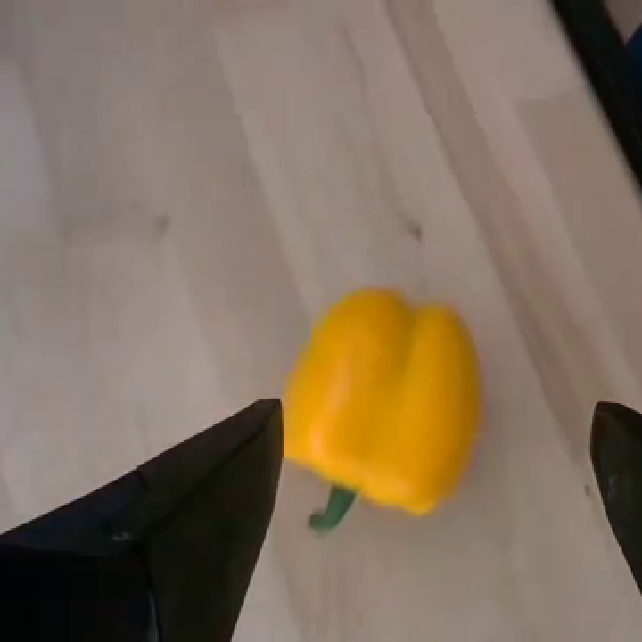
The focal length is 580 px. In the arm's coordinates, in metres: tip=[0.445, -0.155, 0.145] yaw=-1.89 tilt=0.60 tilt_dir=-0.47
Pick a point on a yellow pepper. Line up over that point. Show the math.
Yellow pepper: pixel (384, 402)
Going straight down, the gripper lands at: (394, 447)
Offset right in the image ≈ -0.003 m
Offset up in the image ≈ 0.016 m
Image right, in the arm's axes = (cos(yaw), sin(yaw)) = (cos(-1.89), sin(-1.89)) = (-0.314, -0.949)
Image up, in the arm's axes = (-sin(yaw), cos(yaw)) = (0.949, -0.314)
Move = offset right · image right + offset up · image up = -0.003 · (-0.314, -0.949) + 0.016 · (0.949, -0.314) = (0.016, -0.002) m
New position = tip + move = (0.445, -0.155) + (0.016, -0.002) = (0.461, -0.157) m
Length of the move = √(0.016² + (-0.002)²) = 0.016 m
Lined up to begin with (within 0.02 m)? 0.016 < 0.02, so yes
